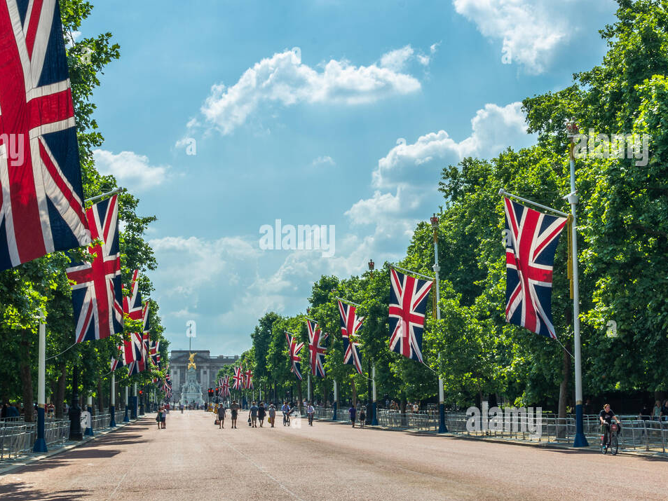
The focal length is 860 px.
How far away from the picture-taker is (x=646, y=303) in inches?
1290

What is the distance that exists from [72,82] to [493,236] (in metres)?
36.7

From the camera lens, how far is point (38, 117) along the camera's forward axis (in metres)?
16.0

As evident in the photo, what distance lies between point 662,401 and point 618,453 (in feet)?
40.4

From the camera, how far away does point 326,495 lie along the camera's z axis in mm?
16384

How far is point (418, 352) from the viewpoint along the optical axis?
46.9m

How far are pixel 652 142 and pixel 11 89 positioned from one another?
23.8 meters

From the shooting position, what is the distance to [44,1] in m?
15.9

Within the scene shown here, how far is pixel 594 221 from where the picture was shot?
34253mm

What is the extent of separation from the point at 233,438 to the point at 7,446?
62.4ft

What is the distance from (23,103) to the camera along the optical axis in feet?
52.0

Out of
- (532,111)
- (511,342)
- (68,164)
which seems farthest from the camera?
(532,111)

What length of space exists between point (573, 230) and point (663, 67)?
847 centimetres

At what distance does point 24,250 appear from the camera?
15.5 meters

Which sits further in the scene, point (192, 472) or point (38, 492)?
point (192, 472)

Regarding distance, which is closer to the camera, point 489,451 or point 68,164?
point 68,164

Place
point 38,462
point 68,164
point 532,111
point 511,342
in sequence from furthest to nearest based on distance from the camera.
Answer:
point 532,111 → point 511,342 → point 38,462 → point 68,164

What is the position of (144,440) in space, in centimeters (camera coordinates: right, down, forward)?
(-1014, 1015, 4556)

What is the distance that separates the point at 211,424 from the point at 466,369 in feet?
107

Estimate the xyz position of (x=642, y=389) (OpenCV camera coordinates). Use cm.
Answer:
(1672, 754, 4749)

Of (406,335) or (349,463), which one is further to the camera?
(406,335)

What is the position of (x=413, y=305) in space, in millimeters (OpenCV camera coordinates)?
(4347, 3026, 47294)

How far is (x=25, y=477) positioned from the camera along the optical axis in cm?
2279
